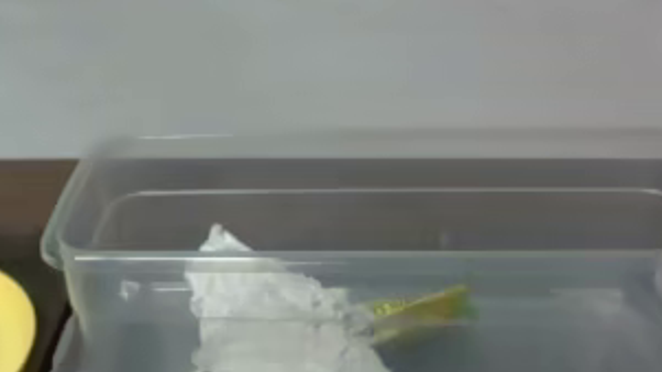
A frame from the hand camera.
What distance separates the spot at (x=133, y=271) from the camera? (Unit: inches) Around 11.0 in.
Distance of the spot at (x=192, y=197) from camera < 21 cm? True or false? False
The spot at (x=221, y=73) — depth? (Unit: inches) That's 22.8 in.
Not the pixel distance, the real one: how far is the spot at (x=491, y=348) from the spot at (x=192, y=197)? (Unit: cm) It comes to 17.5 cm.
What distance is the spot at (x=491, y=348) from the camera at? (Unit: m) It's roughly 0.385 m from the lens.
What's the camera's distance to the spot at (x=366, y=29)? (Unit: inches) It's roughly 22.7 in from the lens.
